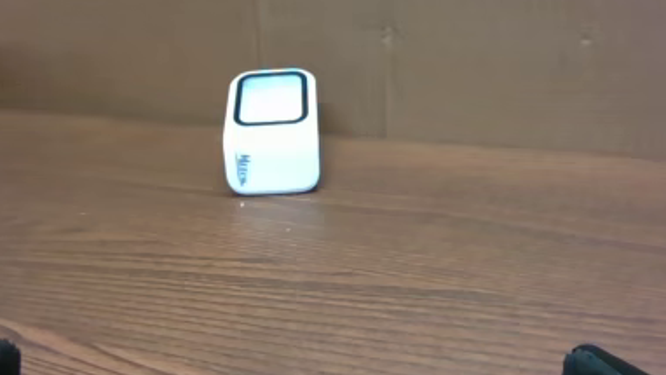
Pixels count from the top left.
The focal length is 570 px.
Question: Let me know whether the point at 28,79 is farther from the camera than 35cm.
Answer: yep

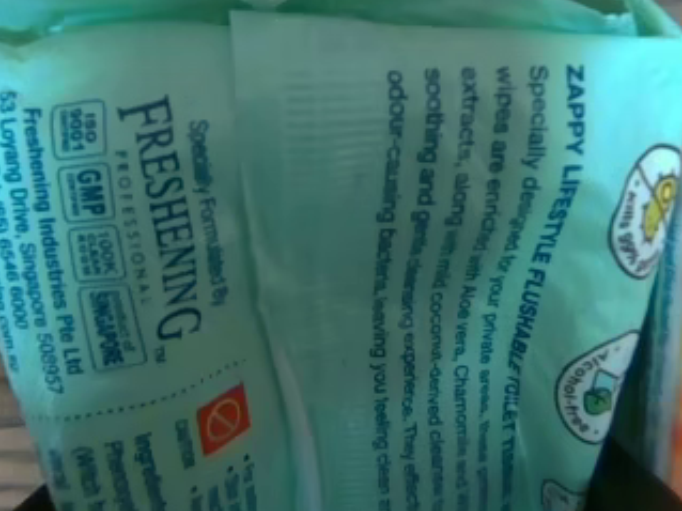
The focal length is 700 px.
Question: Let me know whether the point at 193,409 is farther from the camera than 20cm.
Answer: nope

